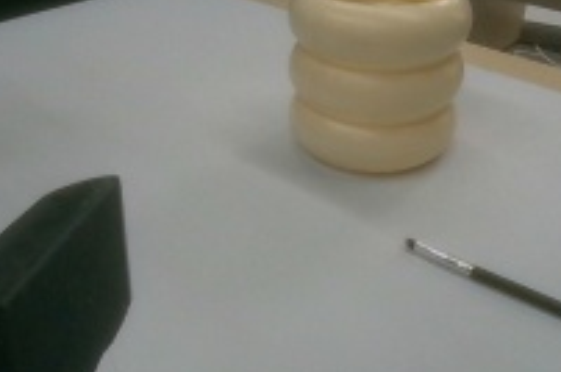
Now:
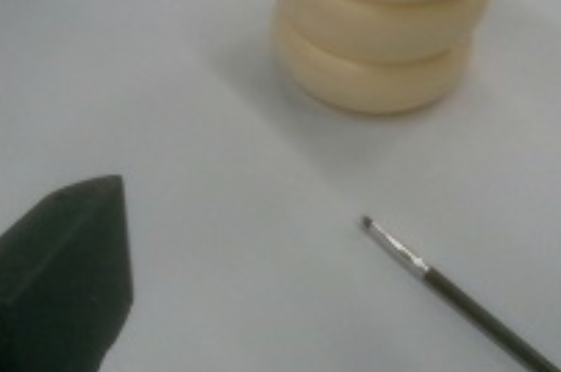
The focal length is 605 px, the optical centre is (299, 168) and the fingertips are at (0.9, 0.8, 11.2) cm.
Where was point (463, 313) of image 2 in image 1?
[512, 296]
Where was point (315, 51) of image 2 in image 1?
[332, 124]
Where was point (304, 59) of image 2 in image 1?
[323, 134]
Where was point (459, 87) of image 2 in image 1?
[452, 149]
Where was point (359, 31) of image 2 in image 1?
[369, 98]
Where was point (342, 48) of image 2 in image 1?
[356, 115]
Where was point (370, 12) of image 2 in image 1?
[375, 81]
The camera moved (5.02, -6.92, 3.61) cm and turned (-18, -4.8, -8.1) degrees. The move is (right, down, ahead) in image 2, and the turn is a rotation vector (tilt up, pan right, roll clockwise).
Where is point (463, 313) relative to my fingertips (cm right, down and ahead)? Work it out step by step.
Match in image 1: (512, 296)
Lens distortion: small
With the camera's turn undone = (512, 296) rotated by (18, 4.8, 8.1) degrees = (558, 138)
Disparity in y = 138 − 313 = -175 px
Pixels from centre = 138 − 168 = -30 px
Depth = (focal length × move down − pixels from centre × move ahead) / disparity = (605 × (-6.92) − (-30) × 3.61) / (-175) = (-4186.6 − (-108.3)) / (-175) = -4078.3 / (-175) = 23.3 cm
Right of the camera = (x − centre x) × depth / focal length = (463 − 299) × 23.3 / 605 = 6.3 cm
Down from the camera = (y − centre y) × depth / focal length = (313 − 168) × 23.3 / 605 = 5.6 cm
From the fingertips = (right, down, depth) − fingertips = (6.3, 5.6, 23.3) − (0.9, 0.8, 11.2) = (5.4, 4.8, 12.1) cm
Between the fingers? no
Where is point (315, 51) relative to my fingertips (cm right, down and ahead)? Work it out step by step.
Match in image 1: (332, 124)
Lens distortion: small
With the camera's turn undone = (332, 124) rotated by (18, 4.8, 8.1) degrees = (409, -70)
Disparity in y = -70 − 51 = -121 px
Pixels from centre = -70 − 168 = -238 px
Depth = (focal length × move down − pixels from centre × move ahead) / disparity = (605 × (-6.92) − (-238) × 3.61) / (-121) = (-4186.6 − (-859.18)) / (-121) = -3327.42 / (-121) = 27.5 cm
Right of the camera = (x − centre x) × depth / focal length = (315 − 299) × 27.5 / 605 = 0.7 cm
Down from the camera = (y − centre y) × depth / focal length = (51 − 168) × 27.5 / 605 = -5.3 cm
From the fingertips = (right, down, depth) − fingertips = (0.7, -5.3, 27.5) − (0.9, 0.8, 11.2) = (-0.2, -6.1, 16.3) cm
Between the fingers? no
